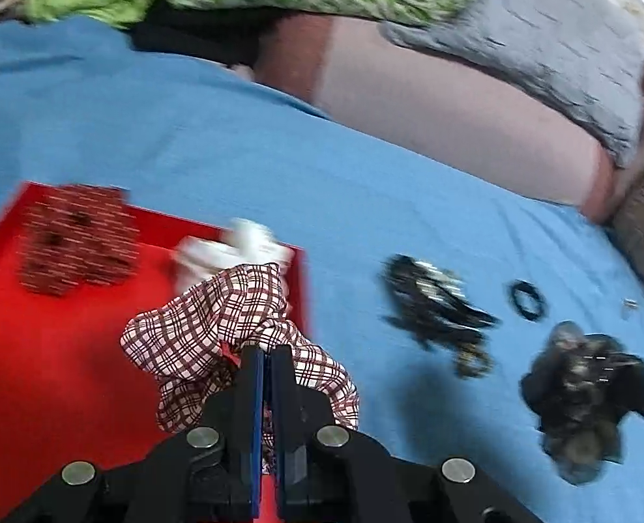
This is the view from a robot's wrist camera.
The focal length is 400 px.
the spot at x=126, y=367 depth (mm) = 223
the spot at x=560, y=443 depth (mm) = 194
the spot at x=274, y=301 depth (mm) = 141
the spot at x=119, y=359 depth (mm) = 225
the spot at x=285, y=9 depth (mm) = 573
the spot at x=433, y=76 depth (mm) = 622
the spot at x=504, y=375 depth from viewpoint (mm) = 355
